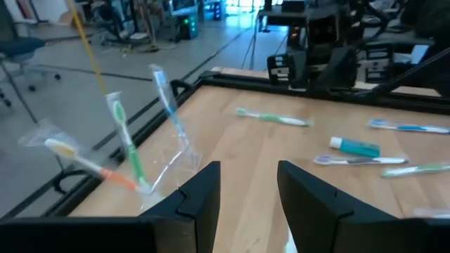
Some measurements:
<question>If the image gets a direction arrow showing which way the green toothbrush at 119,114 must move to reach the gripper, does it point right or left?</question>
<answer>Right.</answer>
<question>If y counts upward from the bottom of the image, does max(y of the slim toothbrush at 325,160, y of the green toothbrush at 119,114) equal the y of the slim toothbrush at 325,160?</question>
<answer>No.</answer>
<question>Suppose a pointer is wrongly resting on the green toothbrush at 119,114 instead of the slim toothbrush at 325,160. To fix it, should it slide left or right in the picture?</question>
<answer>Right.</answer>
